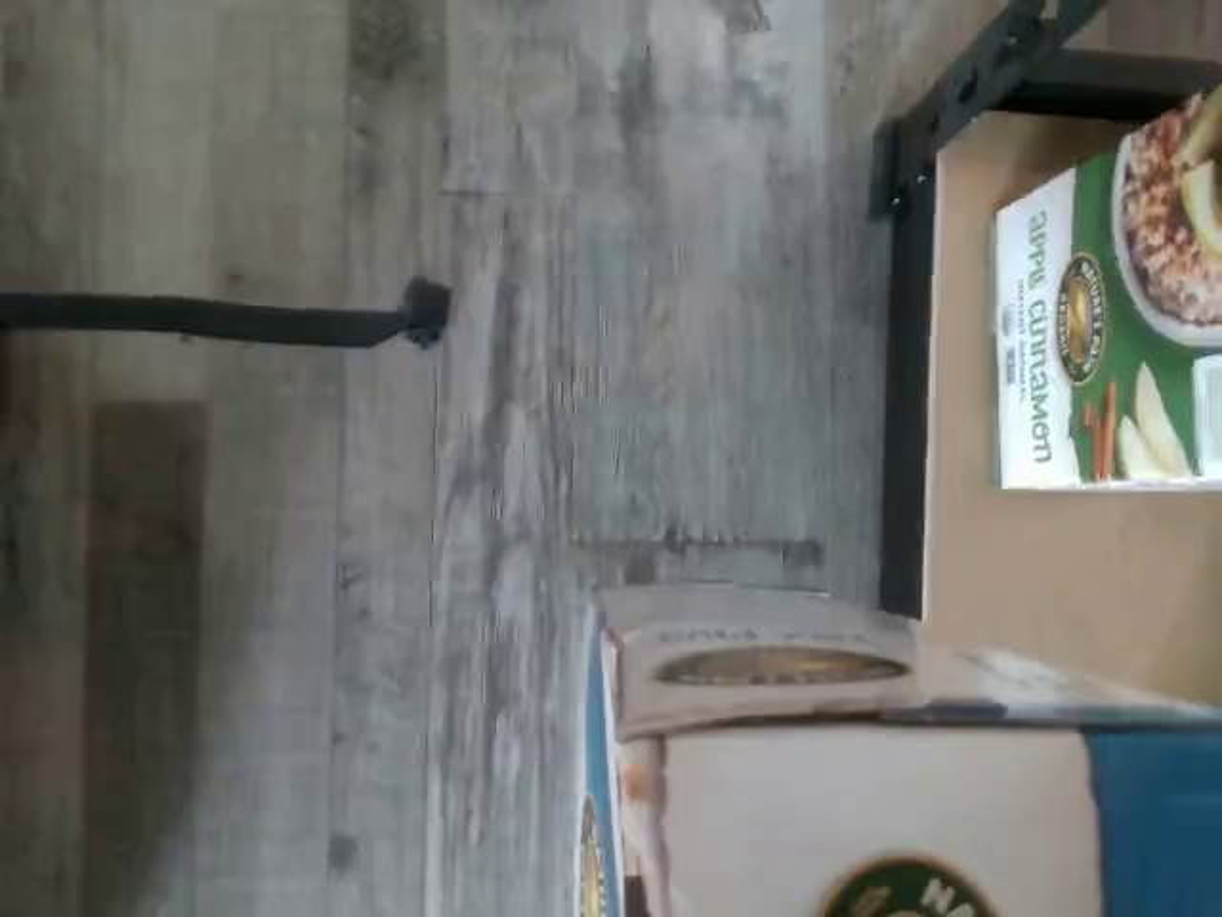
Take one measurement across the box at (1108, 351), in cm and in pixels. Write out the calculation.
True size ≈ 12.1 cm
Endpoints: (1108, 153), (1108, 486)
Size in pixels = 486 − 153 = 333 px
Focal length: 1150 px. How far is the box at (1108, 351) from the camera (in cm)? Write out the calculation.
Distance from the camera = focal length × true size ÷ size in pixels = 1150 × 12.1 ÷ 333 = 41.8 cm
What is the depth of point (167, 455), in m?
0.580
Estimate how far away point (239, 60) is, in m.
0.592
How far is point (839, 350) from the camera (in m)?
0.608
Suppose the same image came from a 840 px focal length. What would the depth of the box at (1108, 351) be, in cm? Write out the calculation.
Distance from the camera = focal length × true size ÷ size in pixels = 840 × 12.1 ÷ 333 = 30.5 cm
